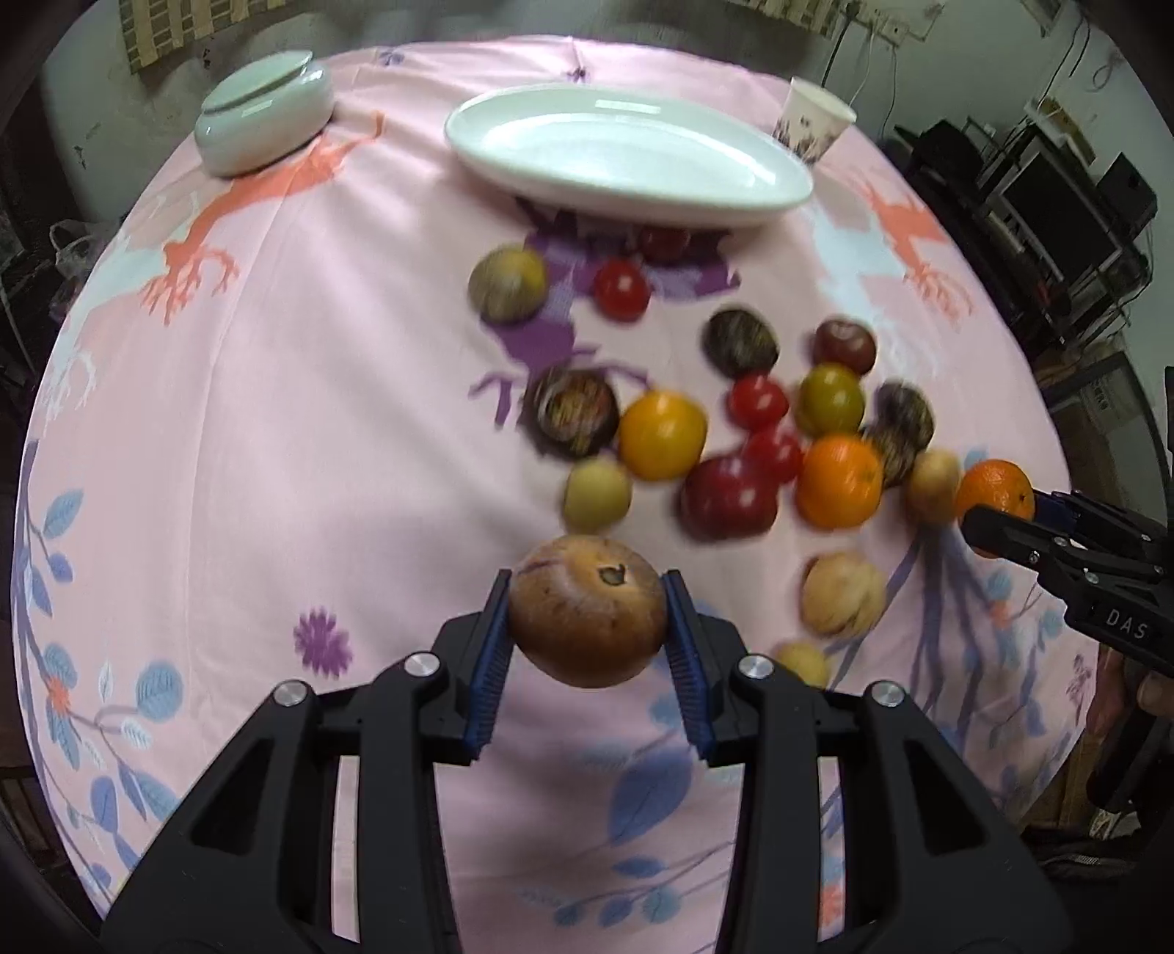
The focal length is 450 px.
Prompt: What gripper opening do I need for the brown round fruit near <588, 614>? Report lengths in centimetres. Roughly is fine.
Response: 4

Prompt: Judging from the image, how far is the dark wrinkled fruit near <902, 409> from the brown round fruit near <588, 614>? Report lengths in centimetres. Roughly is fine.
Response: 24

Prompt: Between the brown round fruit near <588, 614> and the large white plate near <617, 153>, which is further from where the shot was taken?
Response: large white plate

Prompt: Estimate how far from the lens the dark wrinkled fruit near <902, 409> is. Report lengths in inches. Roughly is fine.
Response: 9

